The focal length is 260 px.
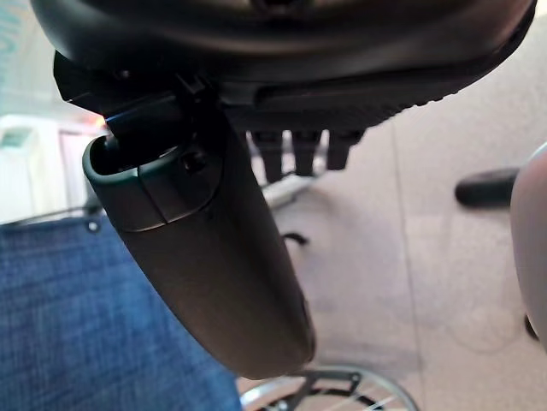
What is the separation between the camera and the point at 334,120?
0.072m

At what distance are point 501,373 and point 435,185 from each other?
435 millimetres

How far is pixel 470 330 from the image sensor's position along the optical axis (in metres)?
0.582

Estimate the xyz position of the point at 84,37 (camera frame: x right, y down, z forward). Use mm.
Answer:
(-33, -31, 45)

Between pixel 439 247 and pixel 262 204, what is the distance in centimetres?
66.4

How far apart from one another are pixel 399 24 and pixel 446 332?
749 mm

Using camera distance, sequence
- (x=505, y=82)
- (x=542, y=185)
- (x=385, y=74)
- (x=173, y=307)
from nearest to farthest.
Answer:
1. (x=385, y=74)
2. (x=173, y=307)
3. (x=542, y=185)
4. (x=505, y=82)

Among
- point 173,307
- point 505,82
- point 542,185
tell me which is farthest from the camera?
point 505,82

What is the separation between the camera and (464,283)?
0.584 meters

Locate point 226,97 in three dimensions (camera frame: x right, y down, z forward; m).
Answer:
(-0.011, -0.027, 0.061)

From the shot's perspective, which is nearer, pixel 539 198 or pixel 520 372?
pixel 539 198

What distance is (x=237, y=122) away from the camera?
0.073 m

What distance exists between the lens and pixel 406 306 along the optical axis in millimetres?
647

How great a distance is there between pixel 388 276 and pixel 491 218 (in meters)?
0.253

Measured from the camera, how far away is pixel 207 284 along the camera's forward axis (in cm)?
7.4

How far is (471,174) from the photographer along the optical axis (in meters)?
0.566

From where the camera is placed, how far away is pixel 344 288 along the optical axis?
727mm

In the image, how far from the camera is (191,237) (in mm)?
65

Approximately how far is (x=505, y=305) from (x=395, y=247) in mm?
242

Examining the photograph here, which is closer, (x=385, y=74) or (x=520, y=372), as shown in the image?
(x=385, y=74)

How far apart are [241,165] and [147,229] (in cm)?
2.8

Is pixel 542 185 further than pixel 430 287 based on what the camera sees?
No

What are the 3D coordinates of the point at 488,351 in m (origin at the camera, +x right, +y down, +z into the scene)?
(0.477, 0.303, 0.567)
